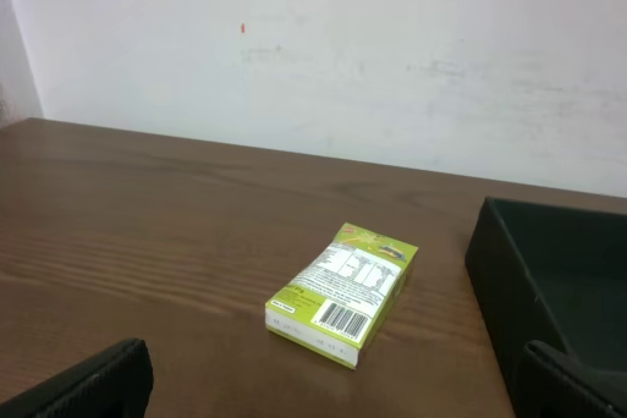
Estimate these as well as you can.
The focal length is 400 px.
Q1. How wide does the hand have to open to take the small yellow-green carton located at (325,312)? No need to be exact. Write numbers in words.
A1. seven centimetres

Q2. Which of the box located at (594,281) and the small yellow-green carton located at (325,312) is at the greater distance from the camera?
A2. the box

